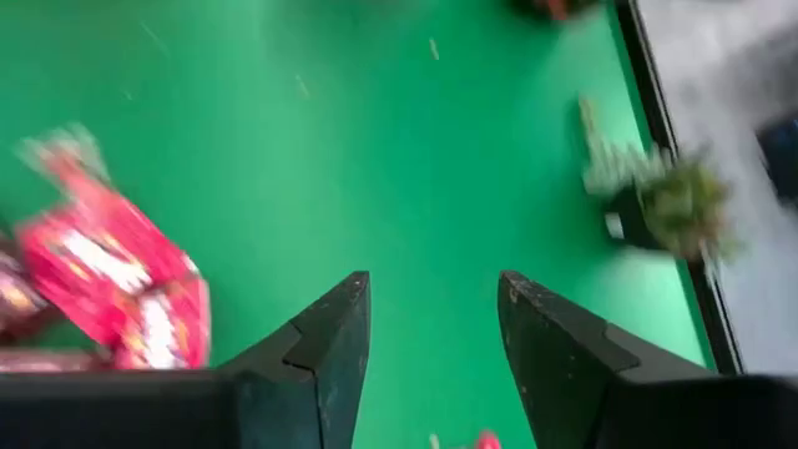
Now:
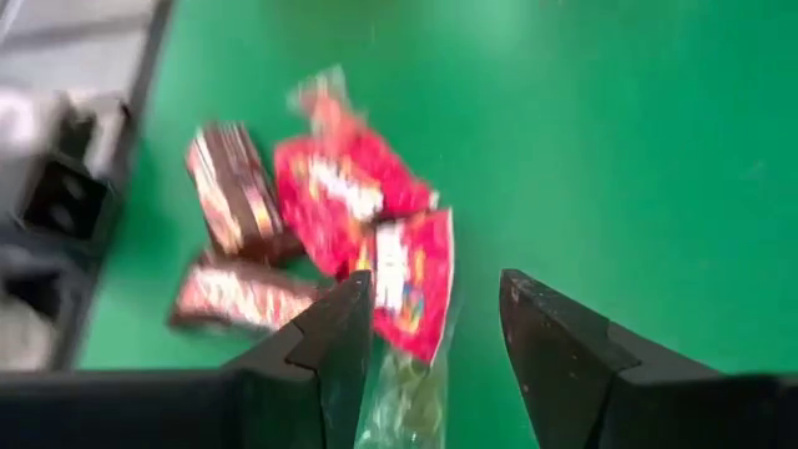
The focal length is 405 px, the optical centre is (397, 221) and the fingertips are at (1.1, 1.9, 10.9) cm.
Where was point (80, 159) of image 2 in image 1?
out of view
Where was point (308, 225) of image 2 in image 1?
[73, 300]
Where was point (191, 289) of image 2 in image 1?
out of view
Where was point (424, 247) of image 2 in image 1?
[185, 315]
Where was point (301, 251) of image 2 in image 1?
[65, 327]
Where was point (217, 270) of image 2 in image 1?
out of view
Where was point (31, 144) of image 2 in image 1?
out of view
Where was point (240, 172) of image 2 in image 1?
out of view
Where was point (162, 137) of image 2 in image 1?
out of view
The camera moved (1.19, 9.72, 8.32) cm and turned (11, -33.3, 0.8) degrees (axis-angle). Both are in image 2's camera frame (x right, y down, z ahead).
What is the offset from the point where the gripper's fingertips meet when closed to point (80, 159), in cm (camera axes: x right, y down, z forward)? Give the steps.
In image 1: out of view, so can't triangulate
Estimated depth ≈ 21.7 cm
Right of the camera ≈ -17.2 cm
Down from the camera ≈ -3.4 cm
Offset = (right, down, depth) − fingertips = (-17.2, -3.4, 21.7) − (1.1, 1.9, 10.9) = (-18.3, -5.3, 10.8) cm
Is that point where the fingertips would close? no
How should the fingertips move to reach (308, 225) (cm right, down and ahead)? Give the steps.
In image 1: (73, 300)
Lens distortion: small
Corrected for the turn = (73, 300) rotated by (-11, 33.3, -0.8) degrees = (354, 361)
Shift in y = 361 − 225 = 136 px
Pixels from centre = 361 − 221 = 140 px
Depth = (focal length × move down − pixels from centre × move ahead) / shift = (405 × 9.72 − 140 × 8.32) / 136 = (3936.6 − 1164.8) / 136 = 2771.8 / 136 = 20.4 cm
Right of the camera = (x − centre x) × depth / focal length = (308 − 397) × 20.4 / 405 = -4.5 cm
Down from the camera = (y − centre y) × depth / focal length = (225 − 221) × 20.4 / 405 = 0.2 cm
Offset = (right, down, depth) − fingertips = (-4.5, 0.2, 20.4) − (1.1, 1.9, 10.9) = (-5.6, -1.7, 9.5) cm
Is that point where the fingertips would close? no
